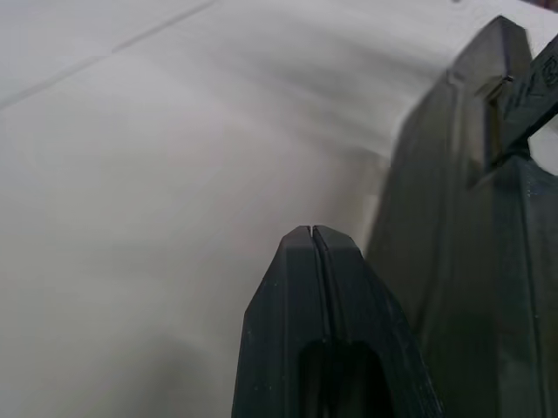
- what is the distance from camera to the point at <63, 74> minus the distance to the point at <507, 229>
Give it in cm. No need to be exact. Leave out the unit.
= 13
- How far away from the viewer does the point at <273, 269> sit in cm? No need to be exact. Leave out the unit.
= 7
- Tell me if the point at <502, 104> is beyond 6.3 cm from the camera.
= yes
- Which lies at the greater depth: the point at <211, 42> or the point at <291, 266>?
= point at <211, 42>
